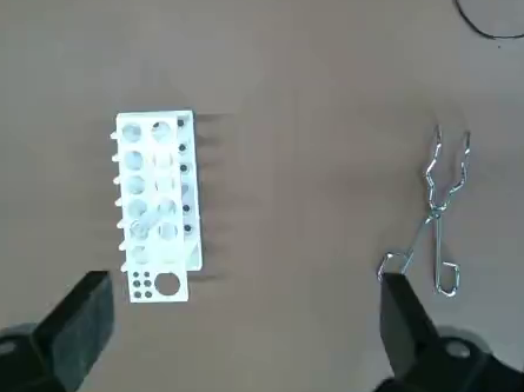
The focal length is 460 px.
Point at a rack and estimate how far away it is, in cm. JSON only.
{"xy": [157, 206], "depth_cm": 53.0}
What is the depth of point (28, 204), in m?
0.630
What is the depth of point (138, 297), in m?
0.545
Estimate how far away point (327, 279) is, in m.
0.631
